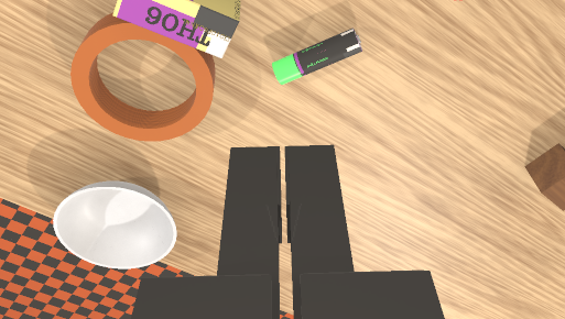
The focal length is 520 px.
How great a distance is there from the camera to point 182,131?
0.401m

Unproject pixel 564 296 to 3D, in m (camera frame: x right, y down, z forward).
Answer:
(0.321, 0.155, 0.603)

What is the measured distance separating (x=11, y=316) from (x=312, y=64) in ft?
5.267

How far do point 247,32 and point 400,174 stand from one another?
0.195 meters

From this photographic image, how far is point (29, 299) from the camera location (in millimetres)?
1574

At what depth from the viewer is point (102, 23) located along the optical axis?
13.81 inches

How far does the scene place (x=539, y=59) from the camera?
1.309 ft

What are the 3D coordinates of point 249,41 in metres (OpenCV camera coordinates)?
(-0.024, -0.088, 0.379)

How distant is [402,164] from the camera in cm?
46.4

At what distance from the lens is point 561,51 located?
39.5cm

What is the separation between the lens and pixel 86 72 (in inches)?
14.32

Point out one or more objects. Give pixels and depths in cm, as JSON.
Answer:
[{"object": "battery", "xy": [317, 56], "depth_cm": 37.0}, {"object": "bowl", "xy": [116, 224], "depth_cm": 49.4}, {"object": "cube", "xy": [561, 177], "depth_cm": 43.6}, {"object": "box", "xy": [177, 7], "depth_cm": 32.3}]

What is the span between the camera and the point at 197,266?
0.544 m
